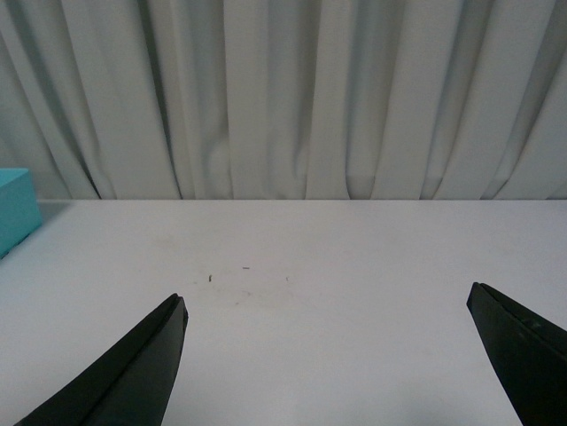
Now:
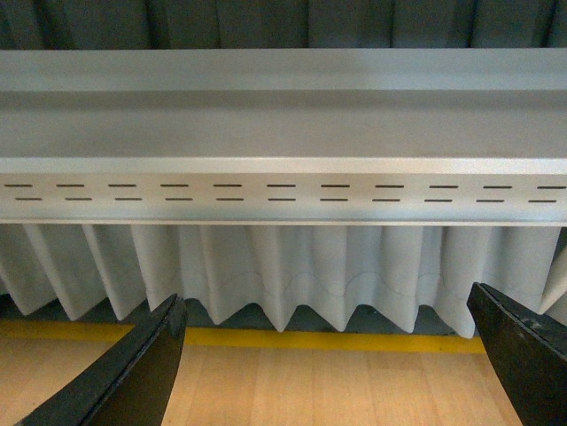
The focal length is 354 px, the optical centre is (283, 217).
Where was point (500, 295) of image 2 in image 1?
on the gripper
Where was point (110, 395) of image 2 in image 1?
on the gripper
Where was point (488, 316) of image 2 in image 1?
on the gripper
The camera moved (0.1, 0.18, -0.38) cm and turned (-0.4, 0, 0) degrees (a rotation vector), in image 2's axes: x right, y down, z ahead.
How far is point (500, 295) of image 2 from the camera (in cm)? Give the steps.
Match in image 1: it moves with the camera, so can't triangulate
Depth by eye: about 8.7 cm
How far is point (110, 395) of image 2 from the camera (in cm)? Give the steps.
Match in image 1: it moves with the camera, so can't triangulate
Depth by eye: about 6.9 cm
